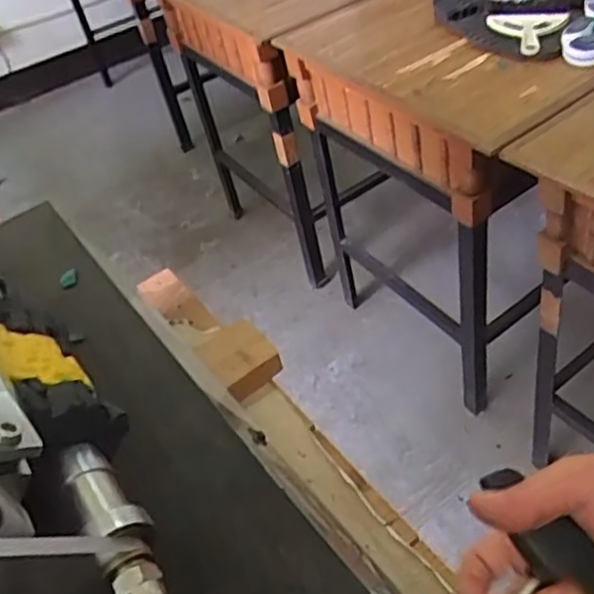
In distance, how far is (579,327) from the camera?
1.279 meters

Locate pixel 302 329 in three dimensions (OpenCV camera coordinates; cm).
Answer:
(1.7, 8.4, 173.8)

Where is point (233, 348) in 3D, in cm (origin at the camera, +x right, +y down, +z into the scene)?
(-8.1, 6.6, 88.1)

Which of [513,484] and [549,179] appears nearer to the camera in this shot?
[513,484]

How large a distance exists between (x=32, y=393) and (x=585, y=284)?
1.179 meters

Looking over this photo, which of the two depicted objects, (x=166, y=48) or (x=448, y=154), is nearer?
(x=448, y=154)

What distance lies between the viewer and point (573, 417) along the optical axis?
119.1 centimetres

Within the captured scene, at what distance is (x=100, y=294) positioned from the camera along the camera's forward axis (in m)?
0.699

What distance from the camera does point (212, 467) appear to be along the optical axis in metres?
0.542

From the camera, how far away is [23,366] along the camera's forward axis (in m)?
0.330

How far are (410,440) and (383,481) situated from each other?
11.6 cm

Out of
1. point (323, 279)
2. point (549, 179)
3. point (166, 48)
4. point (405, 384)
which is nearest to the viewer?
point (549, 179)

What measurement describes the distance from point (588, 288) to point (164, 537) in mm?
1040

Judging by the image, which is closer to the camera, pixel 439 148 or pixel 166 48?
pixel 439 148

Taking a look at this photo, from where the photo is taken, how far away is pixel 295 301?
1.832 m

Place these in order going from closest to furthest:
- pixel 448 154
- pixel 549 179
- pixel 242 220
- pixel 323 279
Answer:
pixel 549 179
pixel 448 154
pixel 323 279
pixel 242 220

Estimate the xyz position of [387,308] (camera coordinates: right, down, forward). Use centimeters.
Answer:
(23.8, 3.1, 175.0)

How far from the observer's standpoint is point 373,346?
1671 millimetres

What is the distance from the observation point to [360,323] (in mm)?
1737

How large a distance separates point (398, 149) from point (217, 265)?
0.916m

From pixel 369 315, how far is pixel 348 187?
34.0cm

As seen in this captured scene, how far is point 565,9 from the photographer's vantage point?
110.5 cm
